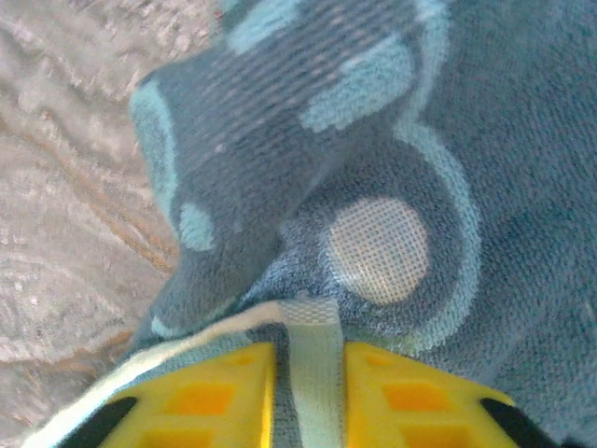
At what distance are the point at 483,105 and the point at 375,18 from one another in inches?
1.46

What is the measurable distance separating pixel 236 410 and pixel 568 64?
98 millimetres

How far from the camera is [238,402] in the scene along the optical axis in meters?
0.06

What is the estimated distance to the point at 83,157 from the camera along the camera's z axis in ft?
0.36

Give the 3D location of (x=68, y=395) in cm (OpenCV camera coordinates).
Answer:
(-8.9, 6.5, 13.8)

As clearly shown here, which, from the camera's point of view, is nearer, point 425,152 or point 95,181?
point 425,152

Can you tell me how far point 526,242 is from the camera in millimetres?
84

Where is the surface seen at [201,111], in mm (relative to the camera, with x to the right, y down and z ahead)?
(-18, -20, 65)

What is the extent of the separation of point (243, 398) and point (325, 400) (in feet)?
0.09

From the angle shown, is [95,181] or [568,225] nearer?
[568,225]

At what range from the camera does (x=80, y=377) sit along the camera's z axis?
13.5cm

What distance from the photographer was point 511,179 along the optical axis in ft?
0.28

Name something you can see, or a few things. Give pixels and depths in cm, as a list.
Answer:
- towel (392, 140): 8.1 cm

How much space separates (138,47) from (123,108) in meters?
0.02

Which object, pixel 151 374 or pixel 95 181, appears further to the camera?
pixel 95 181

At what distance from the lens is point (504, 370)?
0.297ft

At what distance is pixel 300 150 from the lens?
0.211 ft

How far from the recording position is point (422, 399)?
0.07 metres
